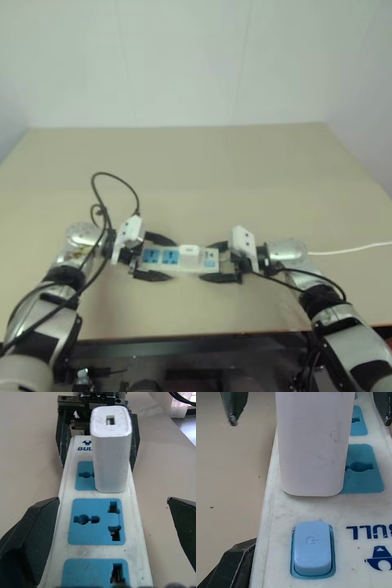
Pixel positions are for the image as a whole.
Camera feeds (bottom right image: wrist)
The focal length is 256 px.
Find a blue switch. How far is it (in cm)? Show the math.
Pixel: (311, 549)
Endpoints: (291, 549), (333, 549)
Size in the image = 333 − 291 = 42 px
Real size ≈ 1.2 cm
Depth = focal length × real size ÷ size in the image = 256 × 1.2 ÷ 42 = 7.3 cm
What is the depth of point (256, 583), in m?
0.068
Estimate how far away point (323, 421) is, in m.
0.075
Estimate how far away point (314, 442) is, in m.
0.079
